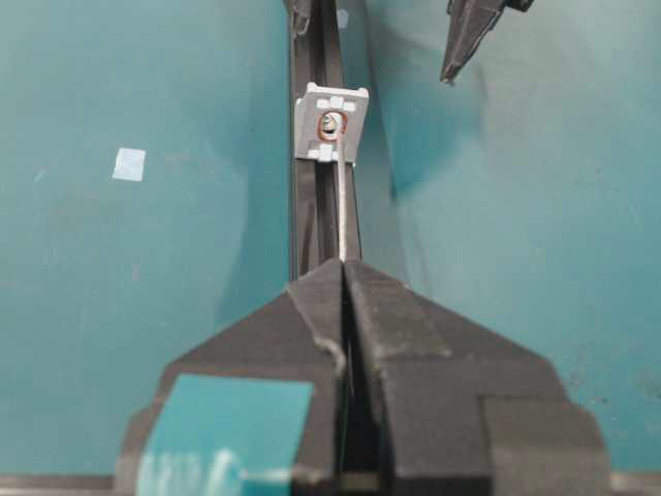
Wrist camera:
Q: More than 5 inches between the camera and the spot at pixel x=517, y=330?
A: Yes.
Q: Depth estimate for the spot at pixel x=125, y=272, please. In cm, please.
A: I'd estimate 22.7 centimetres.
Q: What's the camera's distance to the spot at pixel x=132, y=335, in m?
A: Approximately 0.211 metres.
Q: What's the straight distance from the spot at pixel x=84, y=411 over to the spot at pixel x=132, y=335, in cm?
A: Around 2.9 centimetres.
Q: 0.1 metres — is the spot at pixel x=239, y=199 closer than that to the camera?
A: No.
